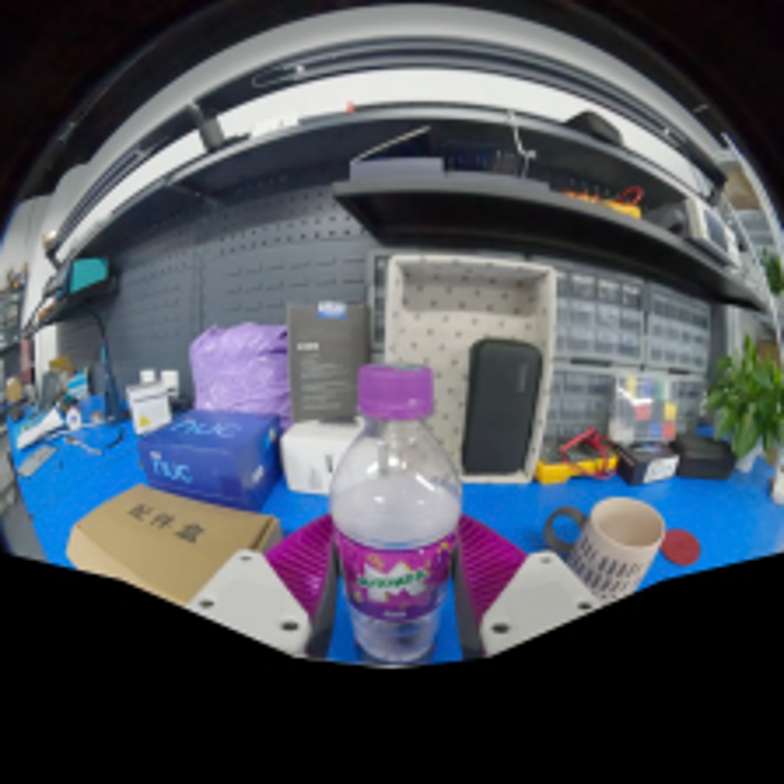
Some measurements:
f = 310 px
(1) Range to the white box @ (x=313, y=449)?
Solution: 0.424 metres
